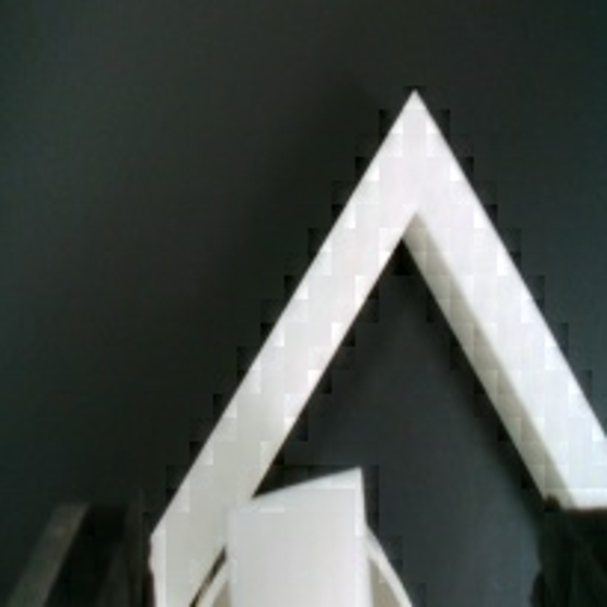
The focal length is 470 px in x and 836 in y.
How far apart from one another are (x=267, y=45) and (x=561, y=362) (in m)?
0.148

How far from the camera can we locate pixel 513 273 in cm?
18.8

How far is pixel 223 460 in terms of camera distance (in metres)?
0.178

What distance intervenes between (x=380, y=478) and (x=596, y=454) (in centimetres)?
8.8

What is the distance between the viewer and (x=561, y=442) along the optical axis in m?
0.188

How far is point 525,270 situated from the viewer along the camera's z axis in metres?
0.220

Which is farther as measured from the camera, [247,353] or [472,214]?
[247,353]

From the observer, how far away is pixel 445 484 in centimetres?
21.4

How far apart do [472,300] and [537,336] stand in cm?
2.8

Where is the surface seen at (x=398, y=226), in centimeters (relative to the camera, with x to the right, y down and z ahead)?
(3.8, -1.7, 18.7)

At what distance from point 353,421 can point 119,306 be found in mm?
108

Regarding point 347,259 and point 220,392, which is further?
point 220,392

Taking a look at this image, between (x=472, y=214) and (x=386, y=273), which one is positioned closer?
(x=472, y=214)

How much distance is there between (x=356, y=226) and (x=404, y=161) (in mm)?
25

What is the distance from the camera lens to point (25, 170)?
0.678ft

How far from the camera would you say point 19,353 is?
20.4cm

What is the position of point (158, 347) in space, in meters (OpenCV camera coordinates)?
(-0.064, 0.011, 0.208)

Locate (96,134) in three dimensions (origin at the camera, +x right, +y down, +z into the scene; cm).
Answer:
(-9.2, -4.2, 20.9)

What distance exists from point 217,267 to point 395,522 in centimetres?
10.3

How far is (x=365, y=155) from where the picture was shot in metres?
0.217

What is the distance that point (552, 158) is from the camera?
0.222 m
